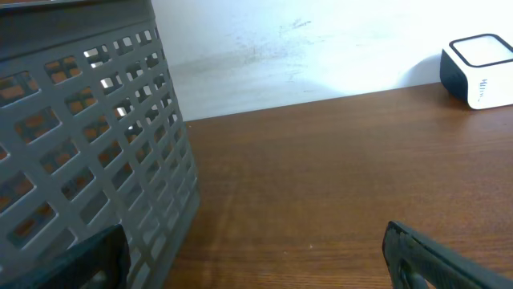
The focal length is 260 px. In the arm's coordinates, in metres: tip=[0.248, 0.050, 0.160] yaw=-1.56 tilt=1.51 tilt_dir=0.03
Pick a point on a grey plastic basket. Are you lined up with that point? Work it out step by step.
Grey plastic basket: at (98, 172)
Going straight down, the gripper lands: below the picture
Gap right in the picture ≈ -0.128 m
Gap up in the picture ≈ 0.096 m
Picture right, in the arm's axes = (cos(yaw), sin(yaw)) = (cos(-1.56), sin(-1.56)) = (0.011, -1.000)
Picture up, in the arm's axes = (-sin(yaw), cos(yaw)) = (1.000, 0.011)
Move = gap right × picture right + gap up × picture up = -0.128 × (0.011, -1.000) + 0.096 × (1.000, 0.011) = (0.095, 0.129) m
Goal = tip + move = (0.248, 0.050) + (0.095, 0.129) = (0.343, 0.179) m
Distance to move = √(0.095² + 0.129²) = 0.160 m
Lined up (within 0.02 m)? 0.160 ≥ 0.02, so no
